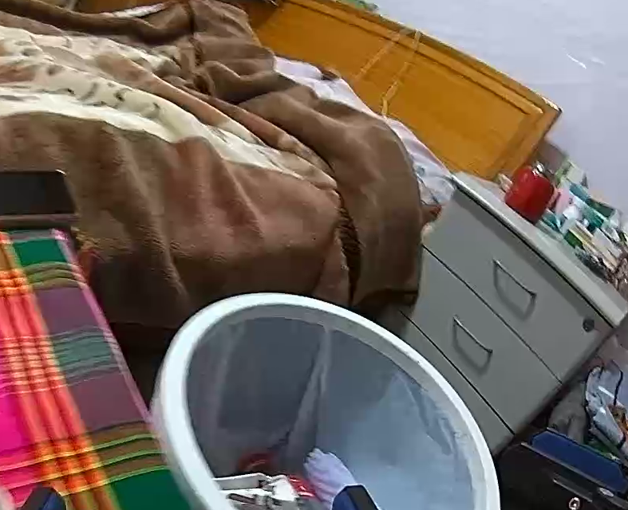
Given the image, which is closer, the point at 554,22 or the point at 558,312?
the point at 558,312

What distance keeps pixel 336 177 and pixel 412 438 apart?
1.877ft

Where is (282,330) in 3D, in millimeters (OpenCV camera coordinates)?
(-25, 59, 381)

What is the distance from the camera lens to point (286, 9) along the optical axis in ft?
5.75

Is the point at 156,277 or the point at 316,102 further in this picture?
the point at 316,102

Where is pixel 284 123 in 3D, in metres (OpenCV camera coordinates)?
(-0.049, -0.263, 0.960)

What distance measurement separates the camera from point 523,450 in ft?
0.59

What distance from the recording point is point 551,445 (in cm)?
22.9

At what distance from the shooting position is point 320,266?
82.7 centimetres

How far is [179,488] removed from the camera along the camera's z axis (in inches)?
8.21

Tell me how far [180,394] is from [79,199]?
404mm

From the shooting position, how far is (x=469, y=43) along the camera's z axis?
4.488 feet

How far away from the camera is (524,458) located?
0.18 metres

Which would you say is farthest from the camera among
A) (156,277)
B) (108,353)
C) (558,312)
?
(558,312)

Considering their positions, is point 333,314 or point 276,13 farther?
point 276,13

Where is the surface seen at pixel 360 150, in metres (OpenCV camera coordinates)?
(0.087, -0.189, 0.870)

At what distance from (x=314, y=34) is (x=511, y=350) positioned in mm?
1287

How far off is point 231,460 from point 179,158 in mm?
437

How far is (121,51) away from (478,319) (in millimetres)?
1099

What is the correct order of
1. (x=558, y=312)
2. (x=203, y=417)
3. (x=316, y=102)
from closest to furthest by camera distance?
(x=203, y=417) → (x=558, y=312) → (x=316, y=102)

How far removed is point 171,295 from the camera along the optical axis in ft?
2.08

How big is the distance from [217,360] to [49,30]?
133.3 cm

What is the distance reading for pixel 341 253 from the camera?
82.7 centimetres
